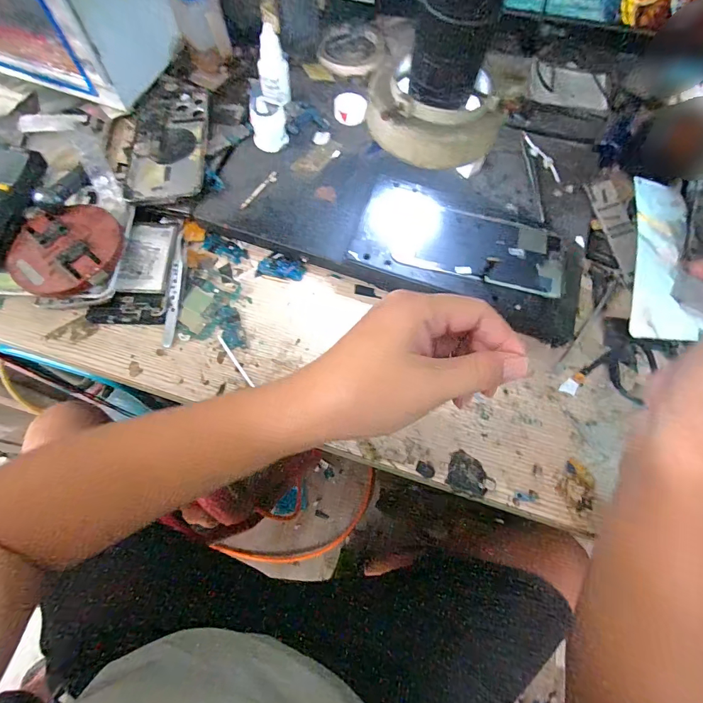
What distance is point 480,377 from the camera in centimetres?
23.0

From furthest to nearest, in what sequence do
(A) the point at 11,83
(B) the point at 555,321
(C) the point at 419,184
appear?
(A) the point at 11,83 > (C) the point at 419,184 > (B) the point at 555,321

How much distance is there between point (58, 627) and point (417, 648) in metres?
0.45

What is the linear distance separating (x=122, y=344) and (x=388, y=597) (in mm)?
526

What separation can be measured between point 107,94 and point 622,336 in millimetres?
565

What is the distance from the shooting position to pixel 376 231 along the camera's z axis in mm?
363

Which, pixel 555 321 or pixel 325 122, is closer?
pixel 555 321

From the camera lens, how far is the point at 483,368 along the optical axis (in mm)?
230

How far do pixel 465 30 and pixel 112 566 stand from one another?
2.464 feet

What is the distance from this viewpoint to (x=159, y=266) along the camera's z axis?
0.37 metres

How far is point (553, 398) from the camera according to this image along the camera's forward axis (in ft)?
1.16

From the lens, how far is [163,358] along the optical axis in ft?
1.15

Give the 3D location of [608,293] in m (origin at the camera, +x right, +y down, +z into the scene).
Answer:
(0.256, -0.057, 0.390)

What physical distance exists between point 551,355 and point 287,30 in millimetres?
424

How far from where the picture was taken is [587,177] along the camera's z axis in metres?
0.42

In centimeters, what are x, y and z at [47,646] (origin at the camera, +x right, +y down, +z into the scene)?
(-33.8, 32.8, 43.6)

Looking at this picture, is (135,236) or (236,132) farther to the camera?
(236,132)

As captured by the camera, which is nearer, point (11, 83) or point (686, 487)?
point (686, 487)

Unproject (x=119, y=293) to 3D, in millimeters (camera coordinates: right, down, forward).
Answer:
(-214, -53, 361)

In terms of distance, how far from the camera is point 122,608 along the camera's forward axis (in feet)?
1.60

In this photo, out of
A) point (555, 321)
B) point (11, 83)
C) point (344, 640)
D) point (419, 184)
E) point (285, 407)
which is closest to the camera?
point (285, 407)

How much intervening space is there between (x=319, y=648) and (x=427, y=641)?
0.15 meters

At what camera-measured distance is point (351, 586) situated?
0.61 m
